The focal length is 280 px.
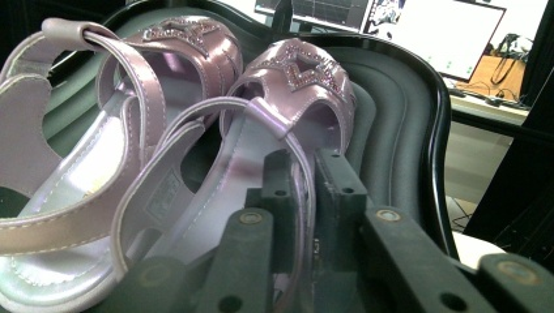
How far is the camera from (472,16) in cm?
124.2

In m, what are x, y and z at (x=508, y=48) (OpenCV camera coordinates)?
(1.953, -0.909, 2.357)

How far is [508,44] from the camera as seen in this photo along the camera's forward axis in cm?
235.1

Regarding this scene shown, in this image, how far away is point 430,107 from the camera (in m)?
0.202

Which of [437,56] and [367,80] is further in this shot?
[437,56]

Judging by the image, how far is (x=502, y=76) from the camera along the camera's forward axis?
7.998 feet

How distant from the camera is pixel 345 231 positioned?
7.6 cm

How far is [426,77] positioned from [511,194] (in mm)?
1089

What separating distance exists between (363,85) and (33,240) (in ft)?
0.687

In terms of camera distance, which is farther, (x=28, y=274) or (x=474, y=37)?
(x=474, y=37)

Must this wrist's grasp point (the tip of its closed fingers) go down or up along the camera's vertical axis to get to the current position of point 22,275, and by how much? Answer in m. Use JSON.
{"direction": "down", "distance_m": 0.034}

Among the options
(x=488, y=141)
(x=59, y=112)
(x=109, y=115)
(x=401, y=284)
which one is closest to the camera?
(x=401, y=284)

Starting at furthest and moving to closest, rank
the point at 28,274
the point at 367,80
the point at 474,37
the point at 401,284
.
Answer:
the point at 474,37
the point at 367,80
the point at 28,274
the point at 401,284

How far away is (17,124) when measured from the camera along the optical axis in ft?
0.351

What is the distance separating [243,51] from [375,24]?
1.390 meters

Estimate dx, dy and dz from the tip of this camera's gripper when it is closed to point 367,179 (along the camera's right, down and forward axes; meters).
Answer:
(0.046, 0.005, 0.056)

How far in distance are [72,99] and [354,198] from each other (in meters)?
0.198

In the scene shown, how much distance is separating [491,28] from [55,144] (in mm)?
1612

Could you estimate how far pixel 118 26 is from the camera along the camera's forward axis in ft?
0.774

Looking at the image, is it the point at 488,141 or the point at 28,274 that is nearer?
the point at 28,274

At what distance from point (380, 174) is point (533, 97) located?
5.693ft

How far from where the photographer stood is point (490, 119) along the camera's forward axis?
88.9 centimetres

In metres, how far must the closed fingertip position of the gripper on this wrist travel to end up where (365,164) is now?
0.079

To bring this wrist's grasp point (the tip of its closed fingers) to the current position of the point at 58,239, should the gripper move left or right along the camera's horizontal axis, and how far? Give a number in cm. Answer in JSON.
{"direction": "left", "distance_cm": 7.2}

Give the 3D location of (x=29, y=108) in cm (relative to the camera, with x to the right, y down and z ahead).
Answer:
(-9.6, -1.9, 11.0)

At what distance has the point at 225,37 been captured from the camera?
0.173m

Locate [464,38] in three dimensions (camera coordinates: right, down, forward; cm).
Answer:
(85.8, -54.1, 127.9)
